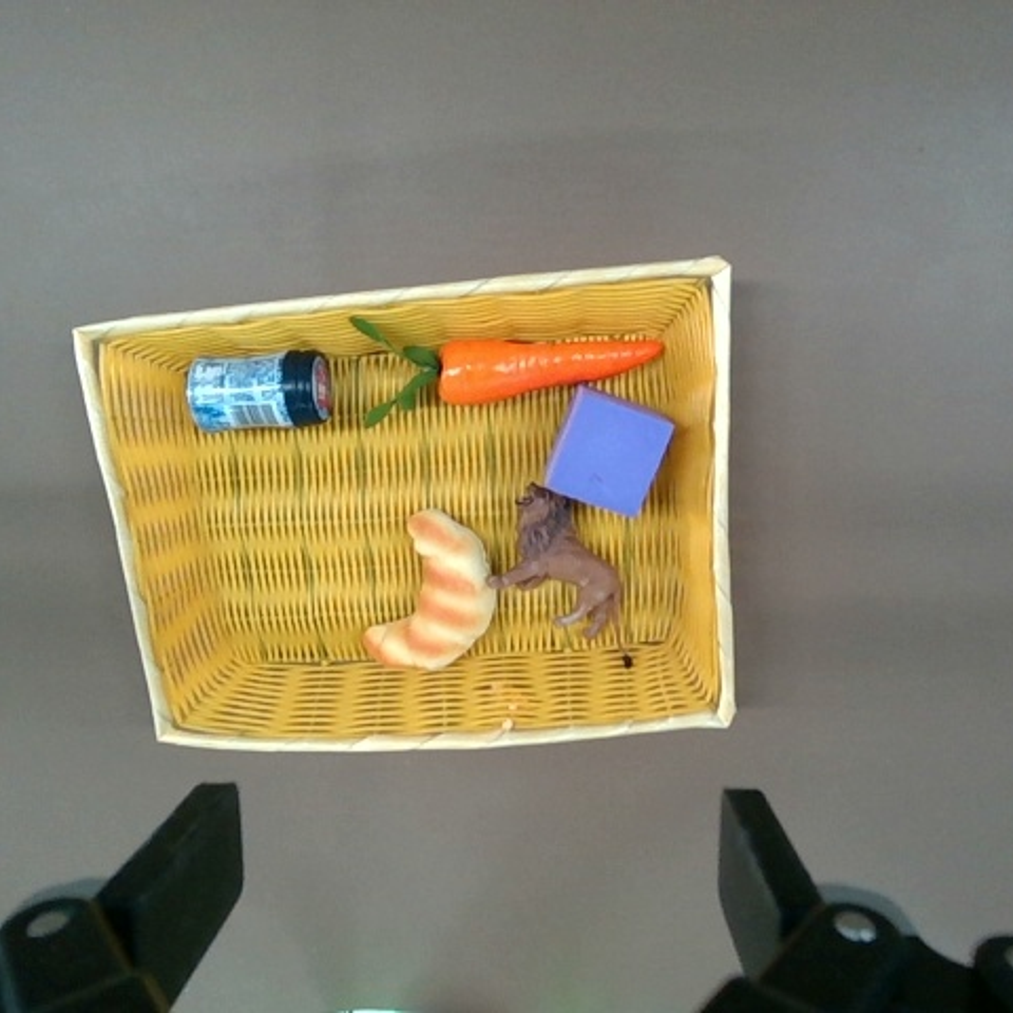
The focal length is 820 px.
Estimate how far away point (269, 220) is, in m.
0.529
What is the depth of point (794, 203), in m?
0.512
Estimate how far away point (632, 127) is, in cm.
50.7
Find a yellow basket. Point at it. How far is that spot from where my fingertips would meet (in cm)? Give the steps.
Where the fingertips would meet: at (489, 807), depth: about 16.4 cm
Yellow basket: at (125, 507), depth: about 51.4 cm
Forward = object depth - fingertip depth = 51.4 - 16.4 = 35.0 cm
Right of the fingertips: about -25.3 cm
Down from the fingertips: about -6.1 cm
Distance = sqrt(forward^2 + right^2 + down^2) = sqrt(35.0^2 + (-25.3)^2 + (-6.1)^2) = 43.6 cm
